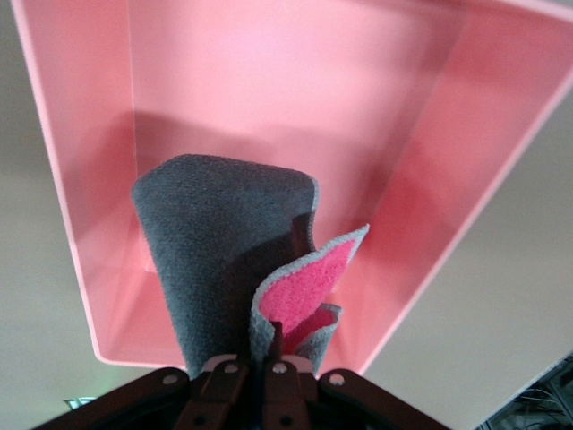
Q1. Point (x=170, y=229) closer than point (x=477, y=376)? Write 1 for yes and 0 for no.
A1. 1

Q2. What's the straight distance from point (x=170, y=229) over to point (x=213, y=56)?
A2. My estimate is 5.3 inches.

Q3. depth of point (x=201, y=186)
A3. Around 7.4 inches.

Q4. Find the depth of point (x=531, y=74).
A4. Around 7.1 inches.

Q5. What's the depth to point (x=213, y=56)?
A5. That's 9.4 inches.

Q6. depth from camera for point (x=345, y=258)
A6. I'd estimate 7.0 inches.

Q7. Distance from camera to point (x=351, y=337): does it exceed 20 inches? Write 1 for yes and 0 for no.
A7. 0

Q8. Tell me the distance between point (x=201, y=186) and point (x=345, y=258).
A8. It comes to 3.4 inches.

